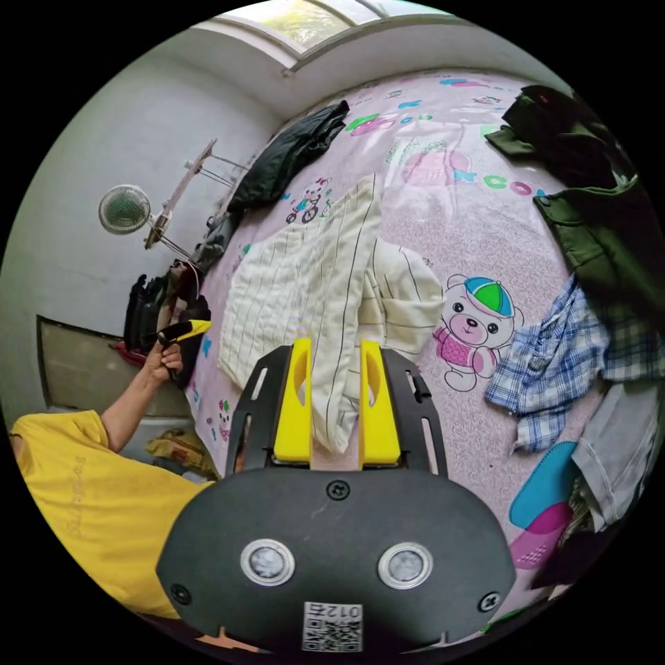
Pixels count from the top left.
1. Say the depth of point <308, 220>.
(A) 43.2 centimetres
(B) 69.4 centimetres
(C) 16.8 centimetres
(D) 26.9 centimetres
A
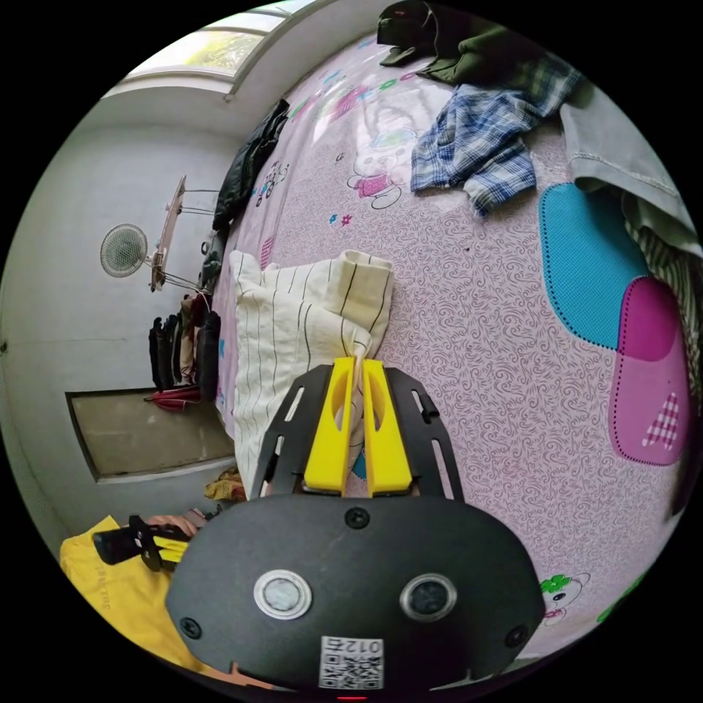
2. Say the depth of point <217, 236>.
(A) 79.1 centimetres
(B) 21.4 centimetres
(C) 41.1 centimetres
A
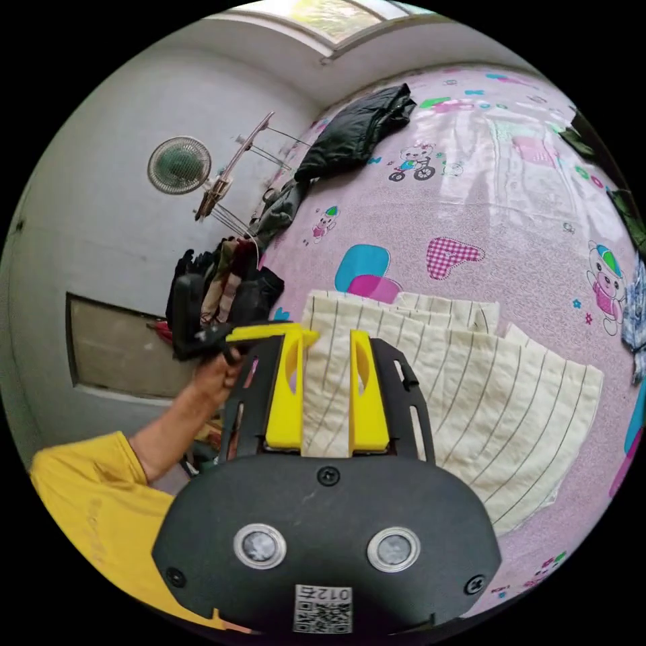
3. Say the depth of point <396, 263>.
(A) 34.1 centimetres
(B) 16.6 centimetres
A
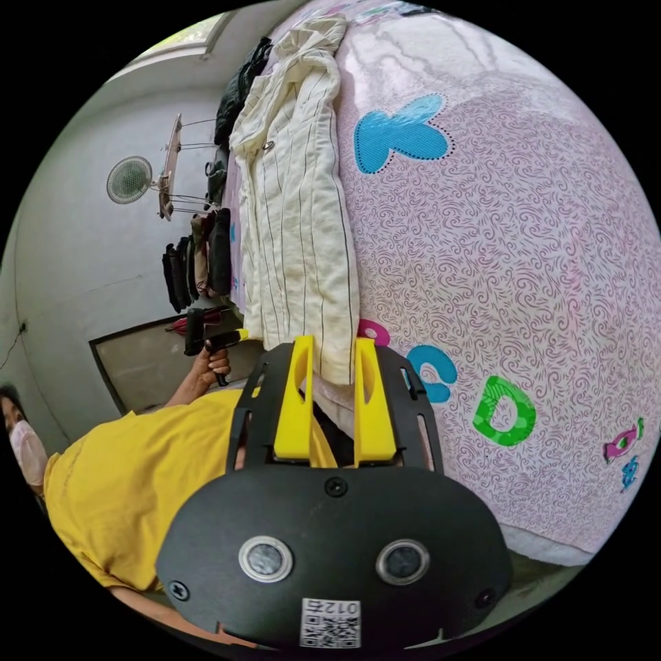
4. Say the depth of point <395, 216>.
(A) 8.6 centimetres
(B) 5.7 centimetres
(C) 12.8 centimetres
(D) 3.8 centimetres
C
